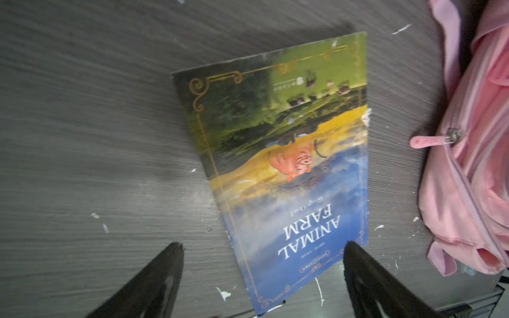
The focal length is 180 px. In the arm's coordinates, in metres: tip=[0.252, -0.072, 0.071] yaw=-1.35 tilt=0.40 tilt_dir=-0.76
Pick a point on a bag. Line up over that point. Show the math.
Bag: at (464, 194)
Where the gripper would land: (239, 212)
Error right in the image ≈ 0.252 m
Error up in the image ≈ -0.021 m (as if seen from straight overhead; perspective puts the point's pixel above the landing spot)
Image right, in the arm's axes = (cos(yaw), sin(yaw)) = (cos(-1.35), sin(-1.35)) = (0.219, -0.976)
Image up, in the arm's axes = (-sin(yaw), cos(yaw)) = (0.976, 0.219)
Move = error right × image right + error up × image up = 0.252 × (0.219, -0.976) + (-0.021) × (0.976, 0.219) = (0.035, -0.251) m
New position = tip + move = (0.252, -0.072) + (0.035, -0.251) = (0.287, -0.323) m
Distance to move = √(0.035² + (-0.251)²) = 0.253 m
Already lined up (within 0.02 m)? 0.253 ≥ 0.02, so no
